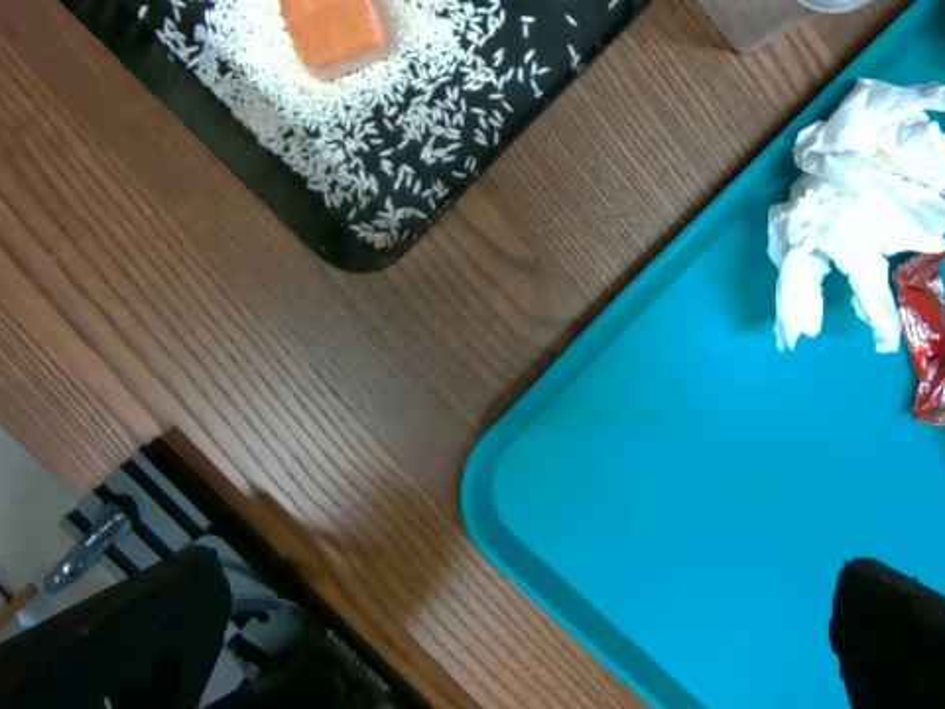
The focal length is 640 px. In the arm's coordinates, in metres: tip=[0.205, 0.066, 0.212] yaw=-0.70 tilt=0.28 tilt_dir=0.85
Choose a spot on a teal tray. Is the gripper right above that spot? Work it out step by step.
Teal tray: pixel (707, 463)
Going straight down, the gripper lands at: (526, 347)
Offset right in the picture ≈ 0.091 m
Offset up in the picture ≈ -0.057 m
Picture right, in the arm's axes = (cos(yaw), sin(yaw)) = (cos(-0.70), sin(-0.70)) = (0.765, -0.644)
Picture up, in the arm's axes = (-sin(yaw), cos(yaw)) = (0.644, 0.765)
Move = offset right × picture right + offset up × picture up = 0.091 × (0.765, -0.644) + (-0.057) × (0.644, 0.765) = (0.033, -0.102) m
New position = tip + move = (0.205, 0.066) + (0.033, -0.102) = (0.238, -0.036) m
Length of the move = √(0.033² + (-0.102)²) = 0.107 m
Lined up (within 0.02 m)? 0.107 ≥ 0.02, so no
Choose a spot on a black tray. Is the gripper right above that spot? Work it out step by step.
Black tray: pixel (329, 237)
Going straight down, the gripper lands at: (526, 347)
Offset right in the picture ≈ -0.093 m
Offset up in the picture ≈ 0.052 m
Picture right, in the arm's axes = (cos(yaw), sin(yaw)) = (cos(-0.70), sin(-0.70)) = (0.765, -0.644)
Picture up, in the arm's axes = (-sin(yaw), cos(yaw)) = (0.644, 0.765)
Move = offset right × picture right + offset up × picture up = -0.093 × (0.765, -0.644) + 0.052 × (0.644, 0.765) = (-0.038, 0.100) m
New position = tip + move = (0.205, 0.066) + (-0.038, 0.100) = (0.167, 0.166) m
Length of the move = √((-0.038)² + 0.100²) = 0.107 m
Lined up (within 0.02 m)? 0.107 ≥ 0.02, so no
